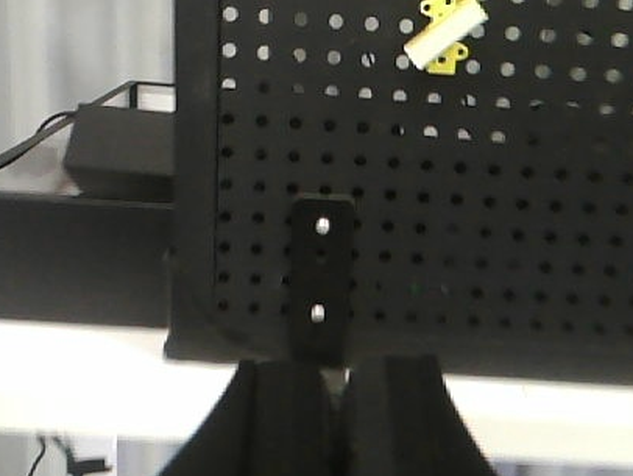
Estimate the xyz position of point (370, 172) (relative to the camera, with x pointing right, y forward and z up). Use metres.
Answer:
(0.026, 0.362, 0.031)

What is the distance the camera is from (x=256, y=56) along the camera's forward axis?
0.345m

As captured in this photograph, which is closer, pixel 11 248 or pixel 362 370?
pixel 362 370

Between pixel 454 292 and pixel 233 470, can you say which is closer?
pixel 233 470

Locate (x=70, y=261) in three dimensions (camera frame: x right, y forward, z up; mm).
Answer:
(-131, 416, -12)

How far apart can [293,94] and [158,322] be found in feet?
0.514

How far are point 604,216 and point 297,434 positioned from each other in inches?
12.23

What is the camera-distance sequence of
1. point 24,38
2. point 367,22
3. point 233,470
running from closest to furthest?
point 233,470 → point 367,22 → point 24,38

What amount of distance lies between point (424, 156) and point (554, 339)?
117mm

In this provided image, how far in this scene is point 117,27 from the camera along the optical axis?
1051 mm

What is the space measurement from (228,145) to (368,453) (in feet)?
0.932

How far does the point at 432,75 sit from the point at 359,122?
3.9 cm

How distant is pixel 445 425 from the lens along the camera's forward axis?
0.305ft

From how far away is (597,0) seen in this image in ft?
1.094

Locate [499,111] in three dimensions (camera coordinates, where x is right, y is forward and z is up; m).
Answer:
(0.084, 0.350, 0.058)

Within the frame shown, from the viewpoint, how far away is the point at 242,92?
13.80 inches

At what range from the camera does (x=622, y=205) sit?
367 mm

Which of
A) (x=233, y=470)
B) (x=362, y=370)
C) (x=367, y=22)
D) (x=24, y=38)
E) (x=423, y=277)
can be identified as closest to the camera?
(x=233, y=470)

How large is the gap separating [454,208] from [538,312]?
71mm

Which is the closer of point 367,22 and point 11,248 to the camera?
point 367,22

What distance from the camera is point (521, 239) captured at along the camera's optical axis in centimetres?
37.3

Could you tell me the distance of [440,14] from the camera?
32.8 cm

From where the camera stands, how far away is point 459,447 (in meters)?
0.089
